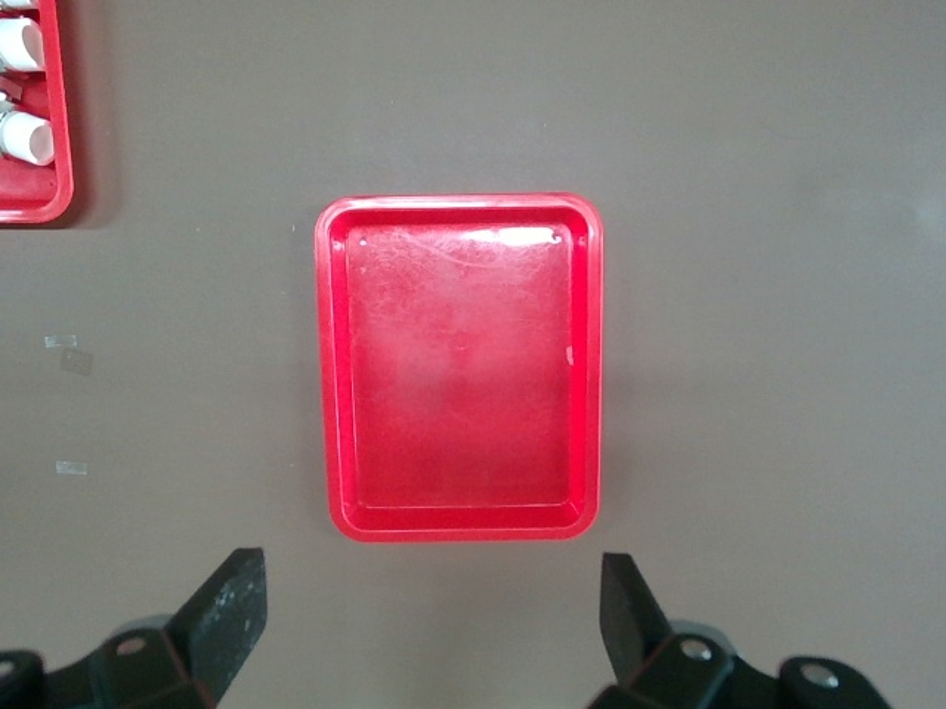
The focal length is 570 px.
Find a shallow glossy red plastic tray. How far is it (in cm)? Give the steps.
Location: (461, 299)
Edges: (458, 195), (464, 539)
Size in the image = sqrt((464 - 458)^2 + (539 - 195)^2) = 344 px
True size ≈ 33.1 cm
Depth = focal length * true size / size in the image = 570 * 33.1 / 344 = 54.8 cm
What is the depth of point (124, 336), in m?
0.569
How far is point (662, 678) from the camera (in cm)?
9.7
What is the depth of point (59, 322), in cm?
56.7
